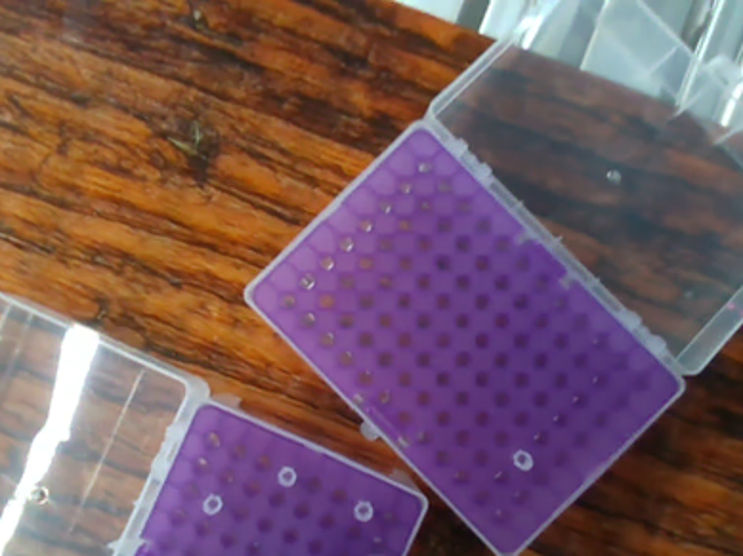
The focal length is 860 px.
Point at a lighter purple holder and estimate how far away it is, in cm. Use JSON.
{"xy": [442, 316], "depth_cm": 27.7}
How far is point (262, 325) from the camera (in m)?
0.321
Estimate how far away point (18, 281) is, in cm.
32.0
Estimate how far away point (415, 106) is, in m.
0.321
